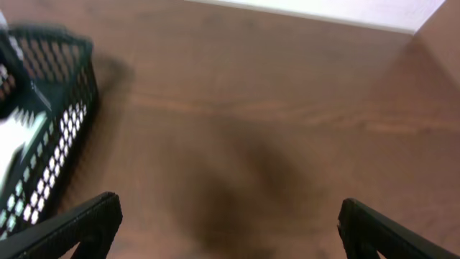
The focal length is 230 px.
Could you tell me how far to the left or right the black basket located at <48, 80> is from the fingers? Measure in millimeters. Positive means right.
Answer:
-258
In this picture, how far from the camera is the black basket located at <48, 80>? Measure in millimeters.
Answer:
329
